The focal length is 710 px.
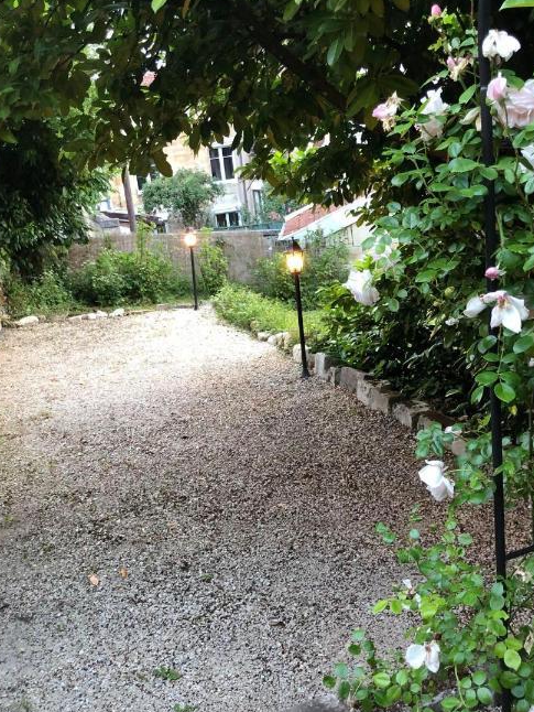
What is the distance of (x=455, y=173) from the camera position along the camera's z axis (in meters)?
1.34

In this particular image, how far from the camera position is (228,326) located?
34.3ft

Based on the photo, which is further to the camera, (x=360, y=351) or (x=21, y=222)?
(x=21, y=222)

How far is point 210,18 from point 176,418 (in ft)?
11.2

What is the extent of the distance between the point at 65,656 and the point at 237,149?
9.51ft

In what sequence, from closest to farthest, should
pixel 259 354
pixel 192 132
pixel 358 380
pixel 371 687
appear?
pixel 371 687 → pixel 192 132 → pixel 358 380 → pixel 259 354

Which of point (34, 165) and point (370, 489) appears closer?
point (370, 489)

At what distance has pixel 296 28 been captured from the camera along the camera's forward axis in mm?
3282

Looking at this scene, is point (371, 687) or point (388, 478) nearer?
point (371, 687)

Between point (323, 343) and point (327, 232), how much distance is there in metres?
6.97

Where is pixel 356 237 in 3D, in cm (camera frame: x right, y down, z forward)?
(173, -229, 1402)

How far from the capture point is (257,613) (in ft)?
10.3

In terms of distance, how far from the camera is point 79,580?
356 cm

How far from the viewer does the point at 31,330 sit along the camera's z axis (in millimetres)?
10943

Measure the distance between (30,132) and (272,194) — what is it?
1.66 meters

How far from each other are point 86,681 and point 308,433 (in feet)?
9.28

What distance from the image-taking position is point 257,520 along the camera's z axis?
4038 millimetres

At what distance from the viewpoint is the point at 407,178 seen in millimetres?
1440

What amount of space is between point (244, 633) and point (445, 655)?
1.71 meters

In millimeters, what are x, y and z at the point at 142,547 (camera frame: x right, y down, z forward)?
(-677, 1040, 3836)

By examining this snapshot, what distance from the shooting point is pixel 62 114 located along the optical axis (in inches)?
140

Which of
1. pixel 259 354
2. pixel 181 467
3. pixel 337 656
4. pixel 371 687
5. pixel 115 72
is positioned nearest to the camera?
pixel 371 687

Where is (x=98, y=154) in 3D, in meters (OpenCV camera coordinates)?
(-0.90, -1.07, 3.84)
